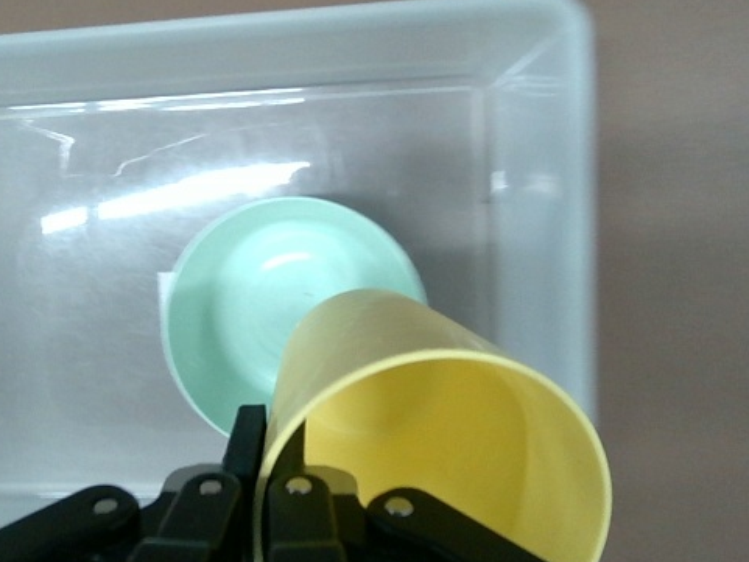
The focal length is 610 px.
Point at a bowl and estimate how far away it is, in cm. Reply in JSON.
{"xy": [256, 309], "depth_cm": 32.1}
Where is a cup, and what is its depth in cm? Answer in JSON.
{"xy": [435, 456], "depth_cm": 19.7}
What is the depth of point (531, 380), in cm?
14.7
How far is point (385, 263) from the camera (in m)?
0.292
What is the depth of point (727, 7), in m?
0.292
